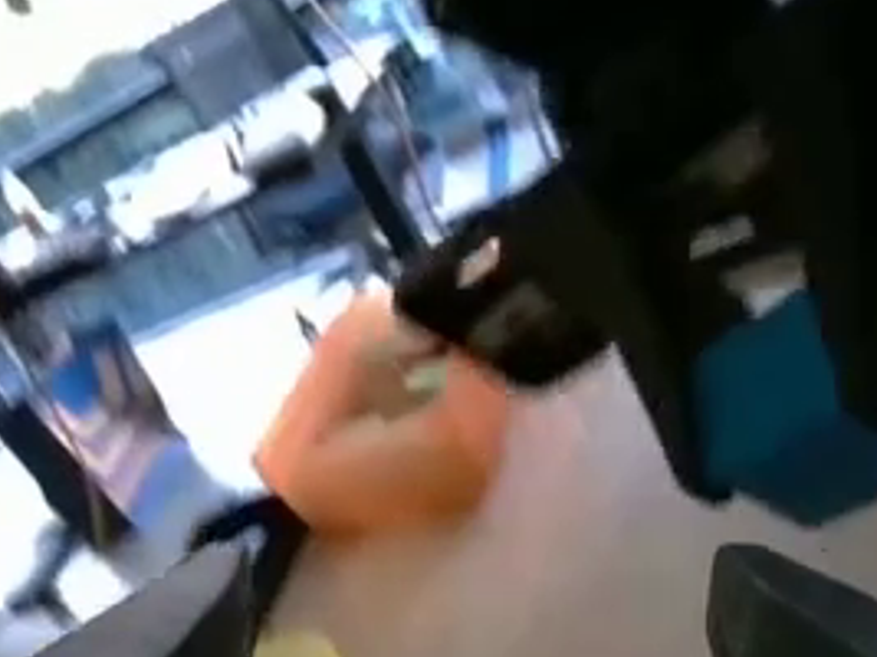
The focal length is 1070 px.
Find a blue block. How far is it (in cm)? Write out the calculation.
Location: (796, 454)
Edges: (714, 343), (869, 503)
Apparent span = sqrt((869 - 714)^2 + (503 - 343)^2) = 223 px
Physical span: about 4.1 cm
Depth = focal length * physical span / apparent span = 1070 * 4.1 / 223 = 19.7 cm
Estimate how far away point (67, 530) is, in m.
3.115
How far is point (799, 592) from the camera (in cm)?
9.0
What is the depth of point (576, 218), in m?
0.236
